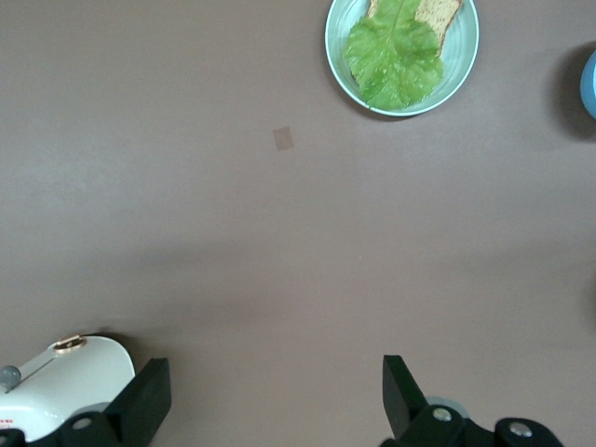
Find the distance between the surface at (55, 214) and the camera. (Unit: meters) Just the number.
0.519
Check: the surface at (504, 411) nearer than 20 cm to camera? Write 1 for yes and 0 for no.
0
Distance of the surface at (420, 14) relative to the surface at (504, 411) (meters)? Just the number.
0.590
